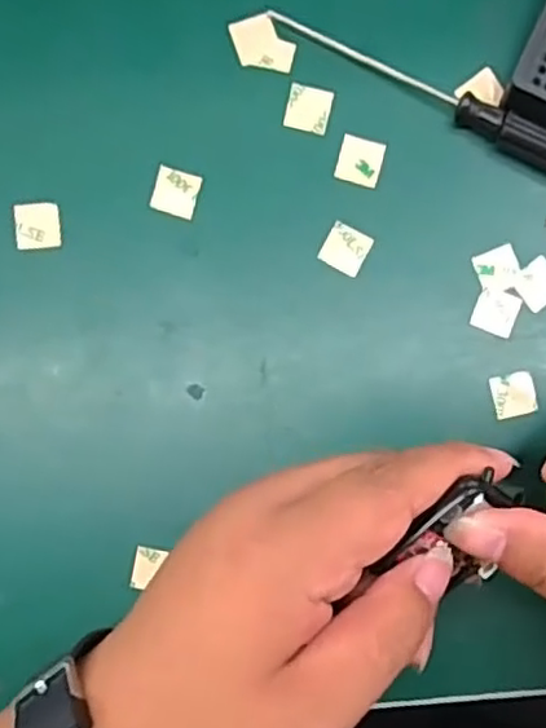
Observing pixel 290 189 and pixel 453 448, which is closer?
pixel 453 448

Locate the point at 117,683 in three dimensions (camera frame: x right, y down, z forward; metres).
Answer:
(-0.045, 0.093, 0.234)

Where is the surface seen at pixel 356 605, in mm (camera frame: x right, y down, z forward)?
(24, 71, 229)

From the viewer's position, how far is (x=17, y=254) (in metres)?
0.308

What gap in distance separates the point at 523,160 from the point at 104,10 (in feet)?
0.523

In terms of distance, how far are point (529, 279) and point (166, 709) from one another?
188 mm

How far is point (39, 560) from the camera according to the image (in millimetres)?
298

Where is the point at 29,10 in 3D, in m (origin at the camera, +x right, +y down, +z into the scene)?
(-0.084, -0.124, 0.314)

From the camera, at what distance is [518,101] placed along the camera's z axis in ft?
0.905

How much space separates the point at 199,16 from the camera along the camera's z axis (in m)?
0.304

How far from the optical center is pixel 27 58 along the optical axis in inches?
12.33

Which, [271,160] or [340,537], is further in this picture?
[271,160]

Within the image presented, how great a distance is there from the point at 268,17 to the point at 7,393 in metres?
0.164

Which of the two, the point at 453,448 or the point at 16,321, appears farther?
the point at 16,321

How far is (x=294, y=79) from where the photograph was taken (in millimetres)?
299

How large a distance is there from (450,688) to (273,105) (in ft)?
0.723

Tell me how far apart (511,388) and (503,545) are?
0.231 feet

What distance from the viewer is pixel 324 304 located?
0.294m

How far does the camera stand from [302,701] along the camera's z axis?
21.2 cm

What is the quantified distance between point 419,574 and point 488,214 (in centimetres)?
13.4

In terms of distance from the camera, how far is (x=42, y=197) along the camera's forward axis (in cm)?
30.9
